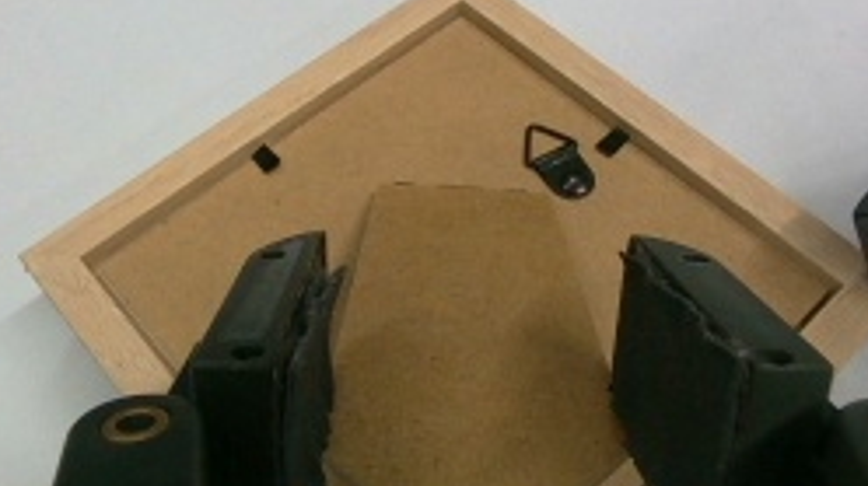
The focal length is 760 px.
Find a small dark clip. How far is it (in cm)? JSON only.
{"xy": [561, 169], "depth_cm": 15.8}
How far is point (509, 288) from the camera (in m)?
0.119
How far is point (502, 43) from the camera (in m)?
0.174
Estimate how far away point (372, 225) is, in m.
0.136
